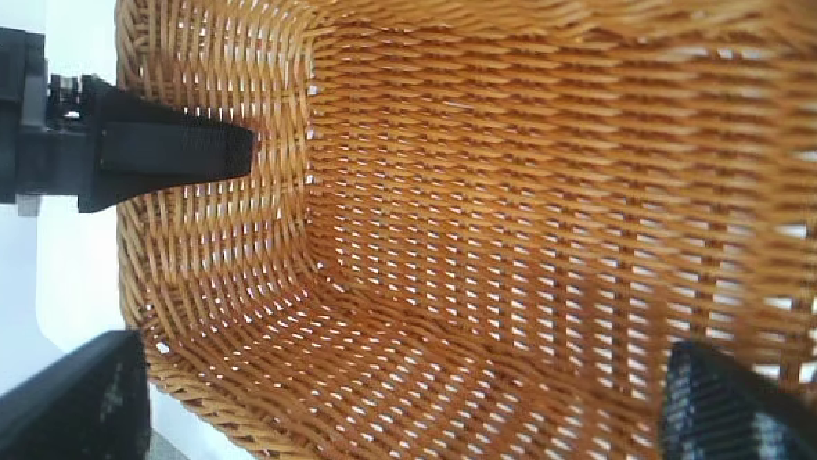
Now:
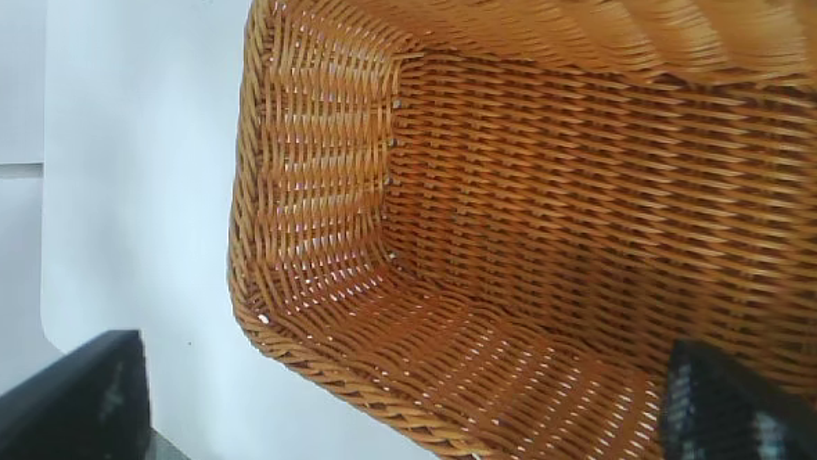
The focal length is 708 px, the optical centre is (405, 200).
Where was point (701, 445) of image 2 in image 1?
on the gripper
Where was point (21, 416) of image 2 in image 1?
on the gripper
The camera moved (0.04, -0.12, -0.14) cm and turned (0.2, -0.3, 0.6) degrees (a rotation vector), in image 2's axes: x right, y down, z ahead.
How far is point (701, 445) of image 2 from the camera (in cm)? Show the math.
Match in image 1: it moves with the camera, so can't triangulate
Depth by eye ≈ 10.8 cm
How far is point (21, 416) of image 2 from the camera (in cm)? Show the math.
Match in image 1: it moves with the camera, so can't triangulate
Depth by eye ≈ 8.8 cm
